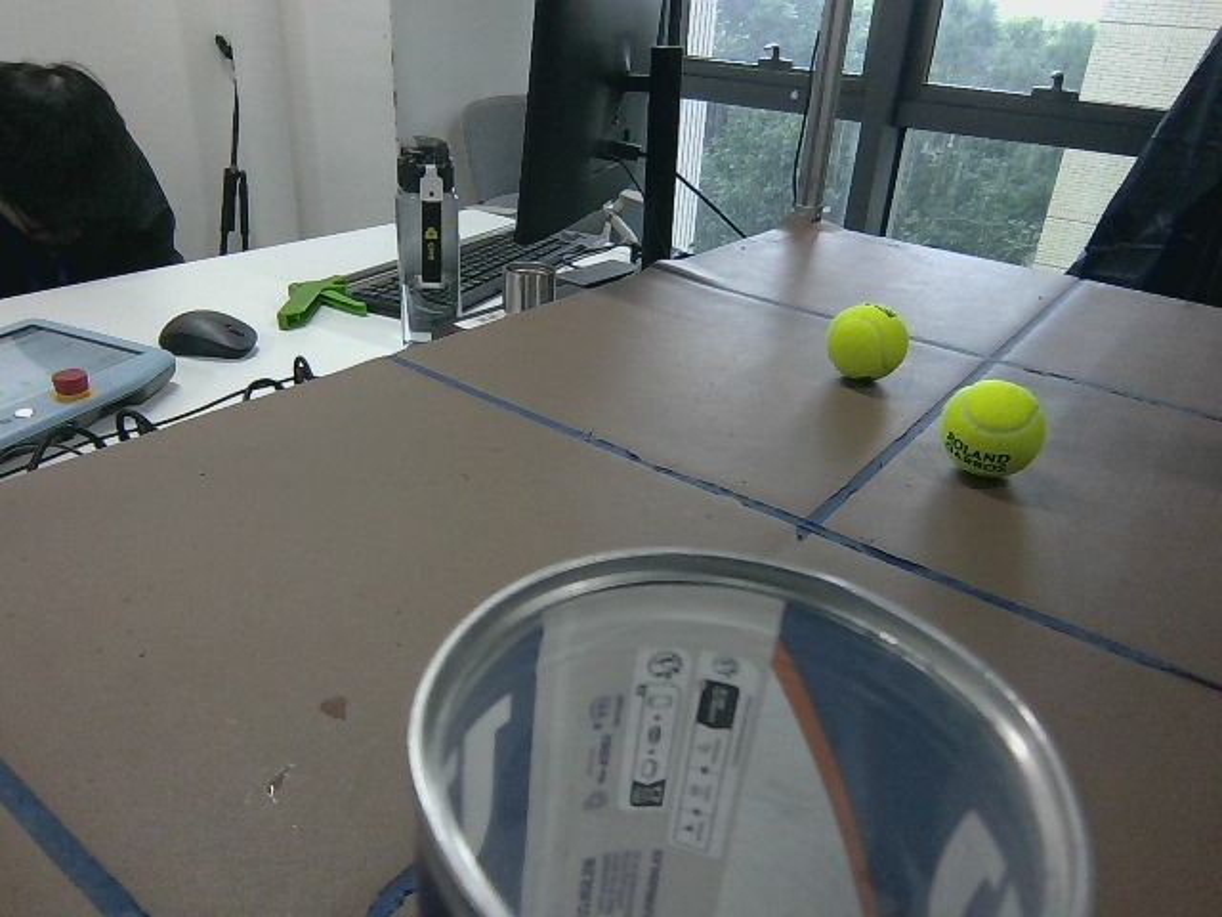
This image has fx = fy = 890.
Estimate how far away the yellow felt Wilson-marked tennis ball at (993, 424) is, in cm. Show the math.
Real size: about 6.6 cm
Endpoints: (993, 381), (993, 476)
Apparent size = 476 - 381 = 95 px
Distance from the camera = focal length * real size / apparent size = 890 * 6.6 / 95 = 61.8 cm
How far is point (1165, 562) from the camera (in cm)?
54.0
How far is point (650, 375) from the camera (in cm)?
75.9
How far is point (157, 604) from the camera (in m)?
0.448
